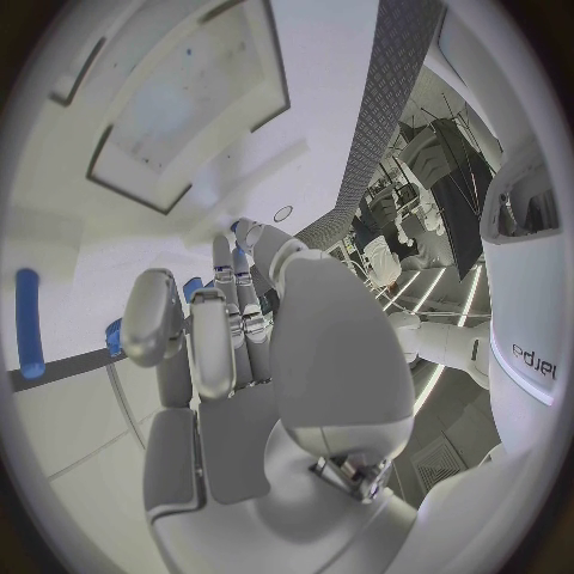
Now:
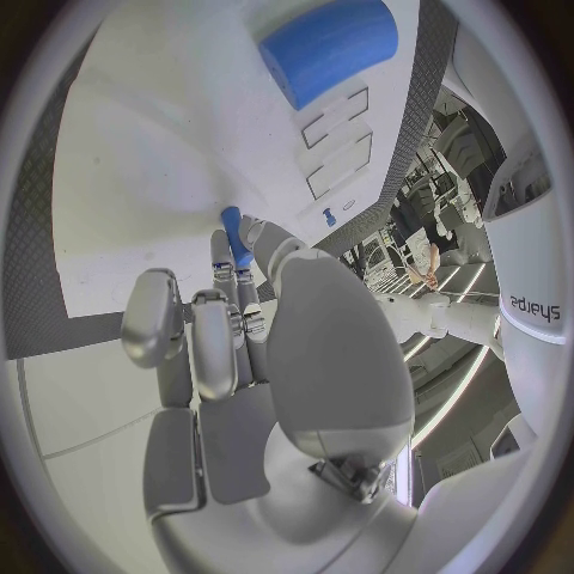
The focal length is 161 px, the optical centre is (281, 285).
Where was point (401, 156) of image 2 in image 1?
[361, 161]
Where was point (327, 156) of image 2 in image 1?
[219, 163]
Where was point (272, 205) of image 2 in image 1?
[157, 246]
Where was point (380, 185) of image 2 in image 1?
[334, 199]
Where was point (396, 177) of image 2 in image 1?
[355, 188]
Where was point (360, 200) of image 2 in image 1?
[306, 218]
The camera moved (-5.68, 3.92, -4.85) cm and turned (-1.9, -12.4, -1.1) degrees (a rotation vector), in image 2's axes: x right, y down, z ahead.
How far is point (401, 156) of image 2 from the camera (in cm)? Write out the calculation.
In image 1: (361, 161)
Lens distortion: too large to triangulate
Estimated depth ~ 17.7 cm
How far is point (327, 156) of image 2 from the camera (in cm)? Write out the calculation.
In image 1: (219, 163)
Lens distortion: too large to triangulate
Estimated depth ~ 12.4 cm
